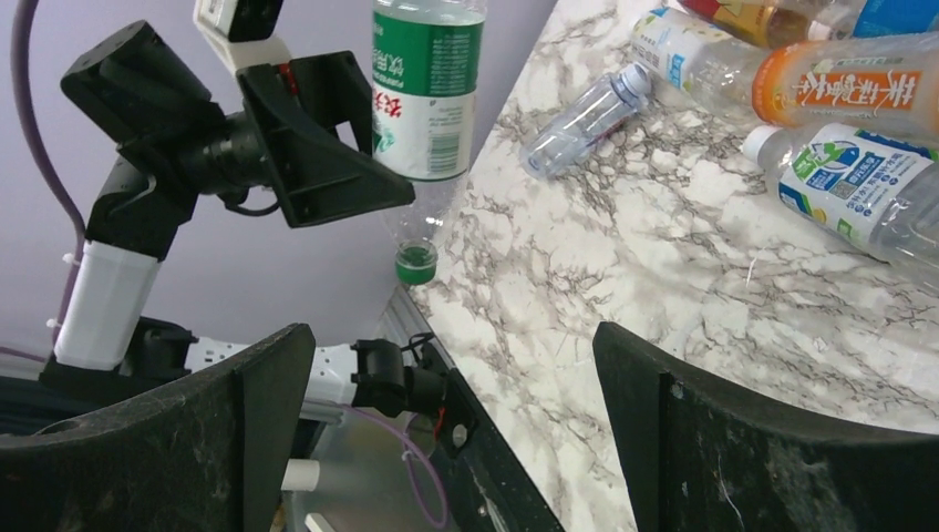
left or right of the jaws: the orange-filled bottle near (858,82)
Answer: Right, judging by the image.
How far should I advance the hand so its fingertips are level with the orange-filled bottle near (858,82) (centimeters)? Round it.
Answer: About 20 centimeters.
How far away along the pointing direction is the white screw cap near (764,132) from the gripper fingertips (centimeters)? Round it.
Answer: 24 centimeters forward.
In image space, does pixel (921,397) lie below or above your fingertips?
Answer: In the photo, pixel (921,397) is below the fingertips.
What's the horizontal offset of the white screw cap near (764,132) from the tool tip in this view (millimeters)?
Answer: From here, 242 millimeters right.
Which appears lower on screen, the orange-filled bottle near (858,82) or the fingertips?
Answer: The fingertips are lower in the image.
